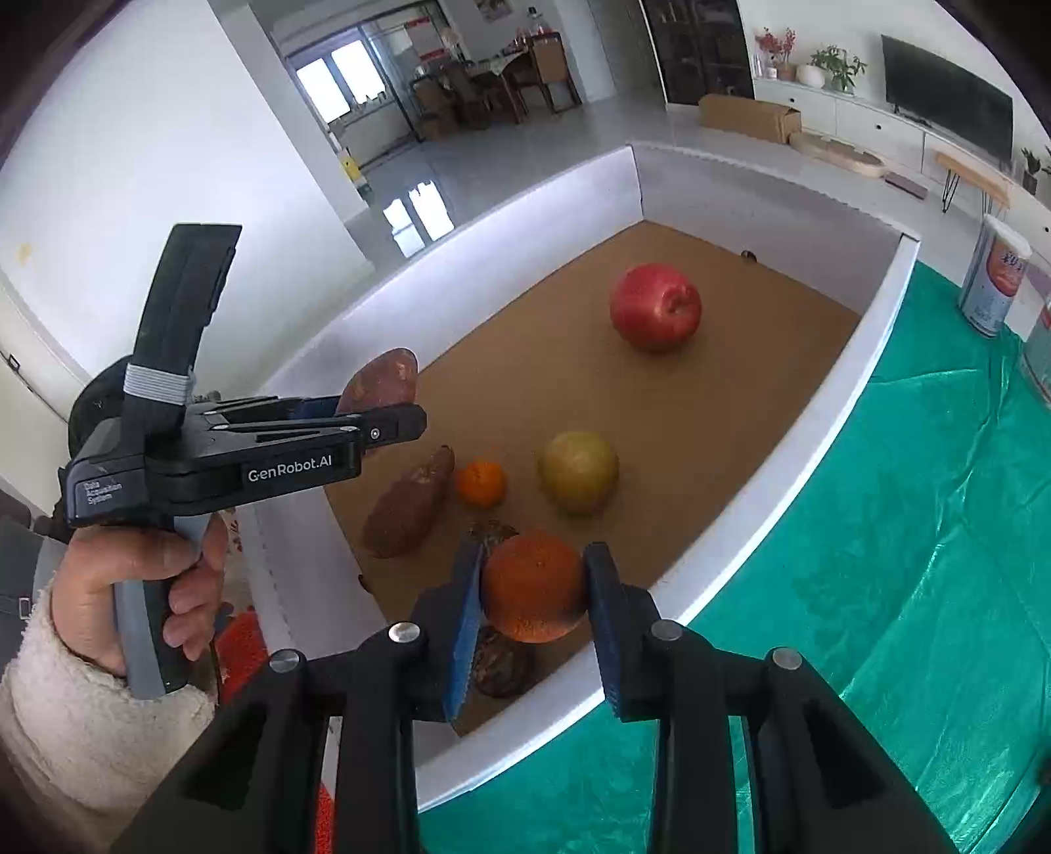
Question: Planning a pinch grasp on the small tangerine located at [481, 485]: how wide is it? Roughly is fine. Tell me briefly.
Answer: 4 centimetres

